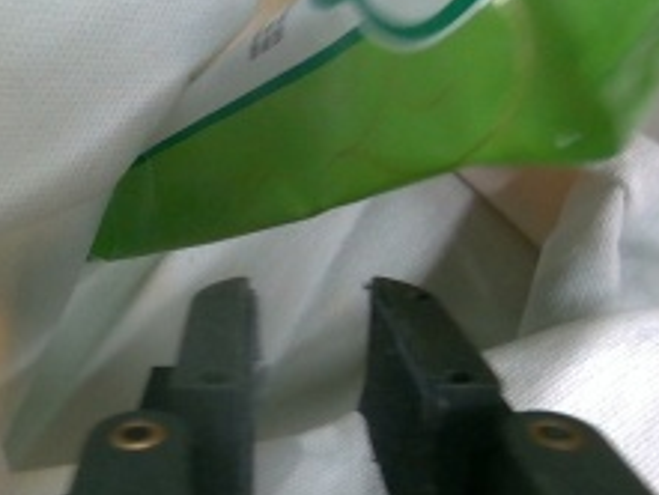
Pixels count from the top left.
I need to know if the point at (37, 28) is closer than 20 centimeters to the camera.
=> Yes
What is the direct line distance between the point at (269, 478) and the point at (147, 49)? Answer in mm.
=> 78 millimeters
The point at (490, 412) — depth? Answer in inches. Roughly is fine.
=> 3 inches
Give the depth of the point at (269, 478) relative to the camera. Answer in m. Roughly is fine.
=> 0.12 meters
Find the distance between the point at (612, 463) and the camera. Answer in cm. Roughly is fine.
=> 7 centimeters
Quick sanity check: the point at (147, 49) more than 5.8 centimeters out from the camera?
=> Yes
